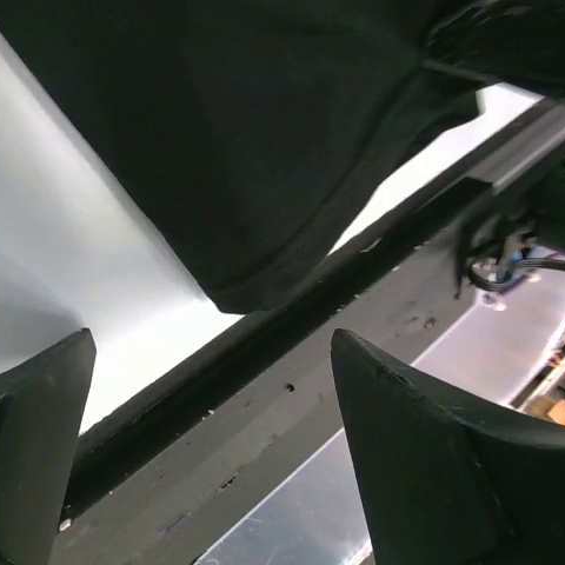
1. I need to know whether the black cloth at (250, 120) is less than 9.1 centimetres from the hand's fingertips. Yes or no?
Yes
